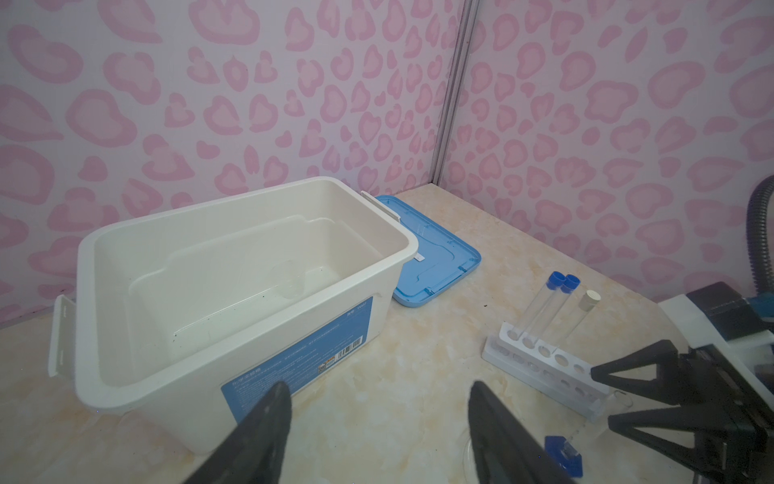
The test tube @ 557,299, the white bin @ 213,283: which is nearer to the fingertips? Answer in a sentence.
Measured against the test tube @ 557,299 and the white bin, the gripper tips sit closer to the test tube.

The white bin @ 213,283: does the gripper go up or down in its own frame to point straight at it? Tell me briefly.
It's down.

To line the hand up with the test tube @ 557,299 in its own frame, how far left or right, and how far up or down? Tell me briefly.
The gripper should go 234 mm right and 129 mm down.

